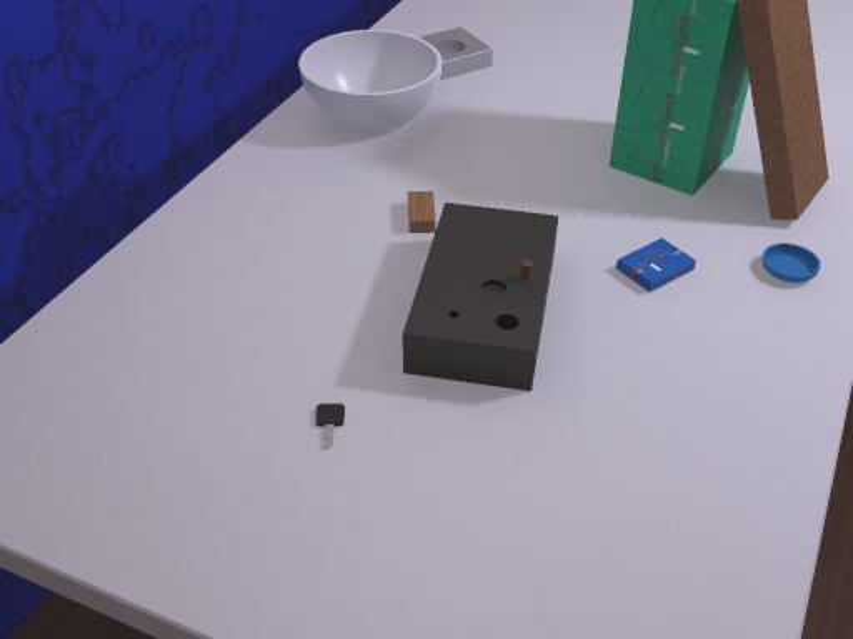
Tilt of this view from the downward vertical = 49°
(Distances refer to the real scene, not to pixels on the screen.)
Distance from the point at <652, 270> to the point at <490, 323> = 19 cm
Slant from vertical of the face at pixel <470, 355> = 0°
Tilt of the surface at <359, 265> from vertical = 90°
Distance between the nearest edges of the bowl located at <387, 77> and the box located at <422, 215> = 11 cm
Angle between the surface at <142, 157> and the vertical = 0°
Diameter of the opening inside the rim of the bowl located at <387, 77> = 14 cm
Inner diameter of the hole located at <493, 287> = 2 cm
